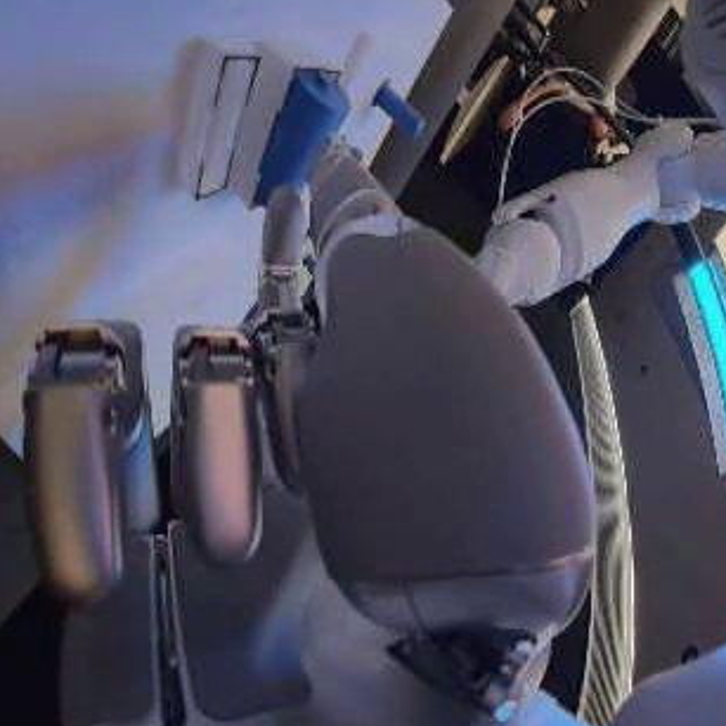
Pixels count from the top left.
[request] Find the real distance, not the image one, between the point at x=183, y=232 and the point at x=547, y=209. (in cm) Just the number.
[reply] 39.4
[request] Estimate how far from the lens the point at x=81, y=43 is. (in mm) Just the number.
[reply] 43
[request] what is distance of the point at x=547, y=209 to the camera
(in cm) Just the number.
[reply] 34.3
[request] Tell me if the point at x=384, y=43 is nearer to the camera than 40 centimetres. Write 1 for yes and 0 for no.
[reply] 1
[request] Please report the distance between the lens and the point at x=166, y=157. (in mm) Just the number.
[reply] 98
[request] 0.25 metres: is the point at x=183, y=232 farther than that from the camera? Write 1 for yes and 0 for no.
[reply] 0
